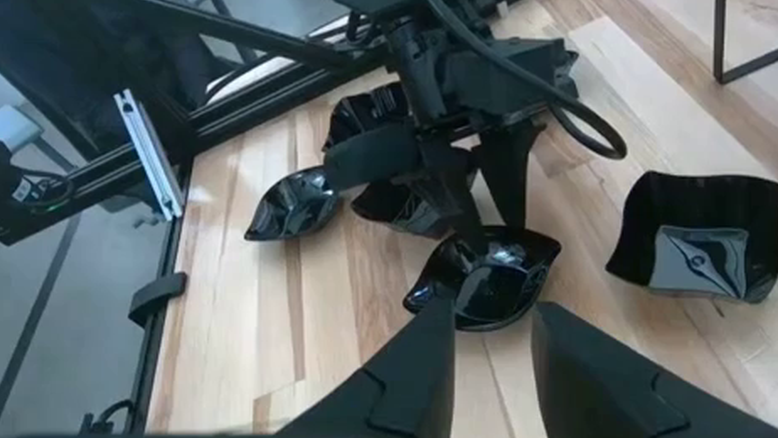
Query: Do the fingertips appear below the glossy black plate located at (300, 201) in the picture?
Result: yes
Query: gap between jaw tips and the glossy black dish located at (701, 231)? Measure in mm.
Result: 291 millimeters
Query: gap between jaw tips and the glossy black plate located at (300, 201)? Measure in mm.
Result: 413 millimeters
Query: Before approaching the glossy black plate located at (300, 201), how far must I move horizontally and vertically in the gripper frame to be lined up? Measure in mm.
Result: left 139 millimeters / down 96 millimeters
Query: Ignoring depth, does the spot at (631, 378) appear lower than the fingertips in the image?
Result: yes
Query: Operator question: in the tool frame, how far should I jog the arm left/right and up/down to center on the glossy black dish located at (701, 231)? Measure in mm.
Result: right 158 millimeters / down 70 millimeters
